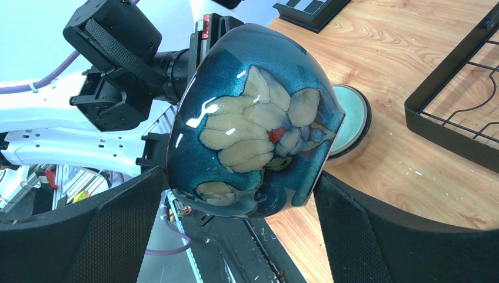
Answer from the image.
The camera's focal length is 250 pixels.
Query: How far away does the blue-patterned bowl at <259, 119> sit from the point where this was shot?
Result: 11.1 centimeters
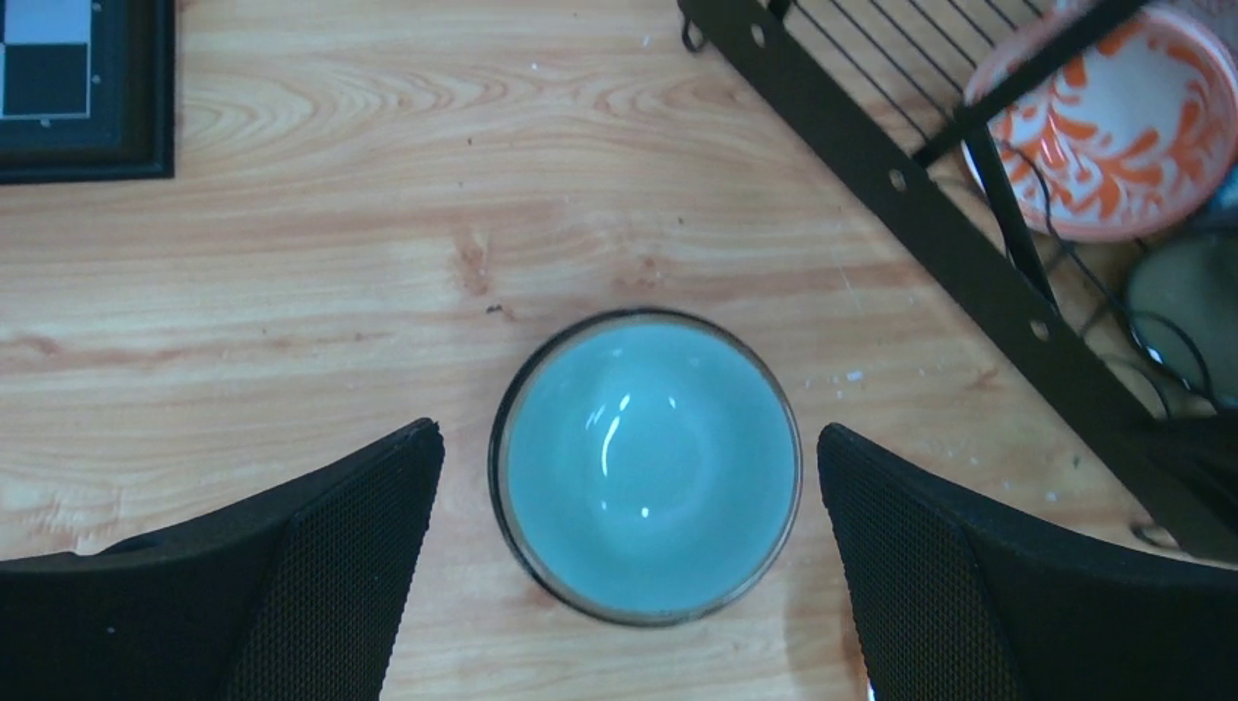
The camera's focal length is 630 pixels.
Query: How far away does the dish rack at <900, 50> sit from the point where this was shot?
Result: 36.6 centimeters
